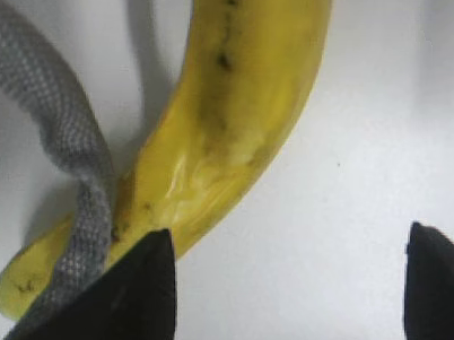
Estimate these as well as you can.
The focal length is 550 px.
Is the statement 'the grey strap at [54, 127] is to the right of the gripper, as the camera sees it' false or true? false
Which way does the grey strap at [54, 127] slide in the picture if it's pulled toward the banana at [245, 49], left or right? right
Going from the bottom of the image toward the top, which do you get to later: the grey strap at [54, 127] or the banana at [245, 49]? the banana
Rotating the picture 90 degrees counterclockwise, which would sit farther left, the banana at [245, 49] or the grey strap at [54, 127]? the banana
